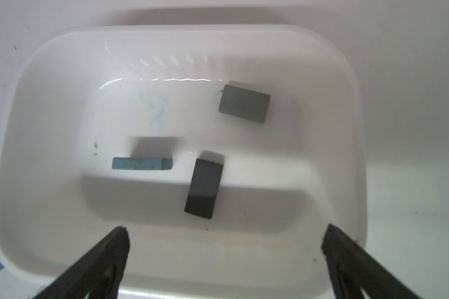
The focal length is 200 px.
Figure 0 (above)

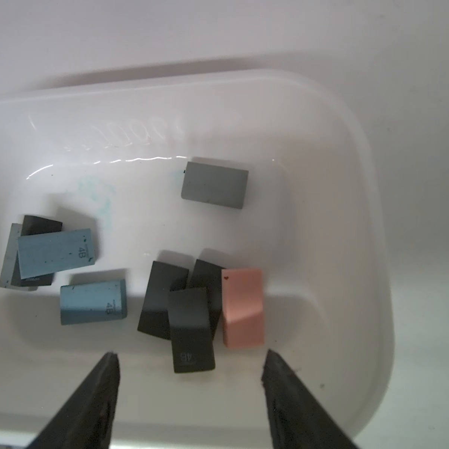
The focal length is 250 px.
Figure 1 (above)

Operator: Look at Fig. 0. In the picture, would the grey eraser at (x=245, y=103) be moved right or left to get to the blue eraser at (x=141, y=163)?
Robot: Left
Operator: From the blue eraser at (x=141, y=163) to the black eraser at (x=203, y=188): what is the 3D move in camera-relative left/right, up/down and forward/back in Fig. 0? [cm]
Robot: Right 5.3 centimeters, down 2.1 centimeters and forward 0.5 centimeters
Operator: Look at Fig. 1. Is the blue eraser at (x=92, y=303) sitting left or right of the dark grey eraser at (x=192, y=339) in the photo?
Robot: Left
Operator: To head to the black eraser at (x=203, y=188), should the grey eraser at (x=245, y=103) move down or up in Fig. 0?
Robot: Down
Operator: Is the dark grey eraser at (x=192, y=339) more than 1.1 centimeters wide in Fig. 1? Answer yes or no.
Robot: Yes
